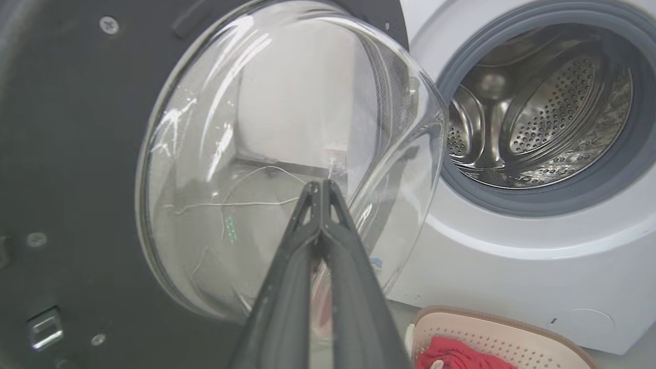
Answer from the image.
Operator: How far away from the viewer does the point at (430, 11) sit? Use a full sentence.
Robot: The image puts the point at (430, 11) at a depth of 38.0cm.
Operator: If I drew a straight line from the point at (430, 11) to the point at (561, 4), how long would it be? Use a full sentence.
Robot: Measured point to point, the point at (430, 11) and the point at (561, 4) are 17.0cm apart.
Operator: Find which of the point at (625, 221) and the point at (539, 277) lies farther from the camera. Use a full sentence.
Robot: Of the point at (625, 221) and the point at (539, 277), the one with the larger depth is the point at (539, 277).
Operator: Who's closer to the camera, the point at (566, 83) or the point at (561, 4)? Use a full sentence.
Robot: Depth-wise, of the point at (566, 83) and the point at (561, 4), the nearer is the point at (561, 4).
Operator: closer one? the point at (518, 19) / the point at (428, 245)
Use a full sentence.
Robot: Of the point at (518, 19) and the point at (428, 245), nearest the camera position is the point at (518, 19).
Operator: Please give distance of the point at (566, 83) from the point at (625, 221). Use a full sentence.
Robot: The real-world distance between the point at (566, 83) and the point at (625, 221) is approximately 35.6cm.
Operator: what is distance between the point at (428, 245) and the point at (539, 277)
Use a full sentence.
Robot: The estimated distance from the point at (539, 277) to the point at (428, 245) is 21.3cm.
